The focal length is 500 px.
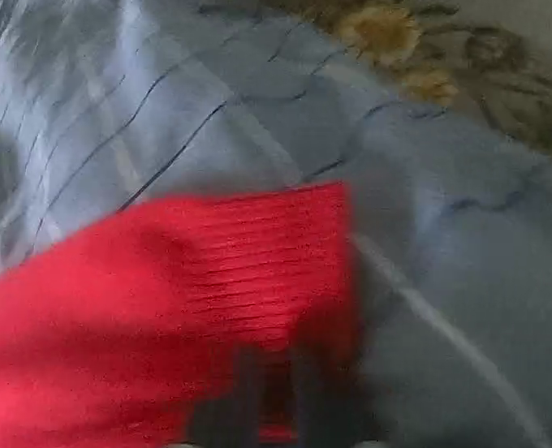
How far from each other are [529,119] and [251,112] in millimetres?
744

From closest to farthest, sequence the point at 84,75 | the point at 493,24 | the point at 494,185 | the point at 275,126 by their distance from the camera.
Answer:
1. the point at 494,185
2. the point at 275,126
3. the point at 84,75
4. the point at 493,24

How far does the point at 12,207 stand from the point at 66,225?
0.10 meters

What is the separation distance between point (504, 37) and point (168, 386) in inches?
39.86

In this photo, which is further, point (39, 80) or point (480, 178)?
point (39, 80)

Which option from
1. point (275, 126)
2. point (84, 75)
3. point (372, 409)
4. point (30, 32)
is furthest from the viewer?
point (30, 32)

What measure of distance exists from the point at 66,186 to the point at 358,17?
1130mm

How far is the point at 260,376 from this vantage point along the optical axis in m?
0.10

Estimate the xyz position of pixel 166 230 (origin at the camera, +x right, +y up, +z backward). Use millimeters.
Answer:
(-34, -2, -156)

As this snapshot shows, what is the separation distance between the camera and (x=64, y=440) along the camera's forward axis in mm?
141

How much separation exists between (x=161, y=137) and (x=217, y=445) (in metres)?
0.14

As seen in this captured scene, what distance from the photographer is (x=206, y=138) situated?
184 millimetres

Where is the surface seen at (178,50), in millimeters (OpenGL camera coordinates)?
(-51, 90, -248)

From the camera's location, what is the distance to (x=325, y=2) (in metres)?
1.32

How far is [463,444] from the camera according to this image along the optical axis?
3.50 inches

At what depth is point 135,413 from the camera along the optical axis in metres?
0.14

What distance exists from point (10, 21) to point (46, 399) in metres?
1.14

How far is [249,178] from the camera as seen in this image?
0.532 ft

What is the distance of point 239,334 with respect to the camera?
0.438 ft

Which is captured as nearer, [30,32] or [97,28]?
[97,28]

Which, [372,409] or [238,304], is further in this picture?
[238,304]

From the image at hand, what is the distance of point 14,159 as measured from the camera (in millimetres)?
325

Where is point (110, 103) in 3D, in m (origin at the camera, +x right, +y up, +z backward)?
(-0.089, 0.065, -0.256)
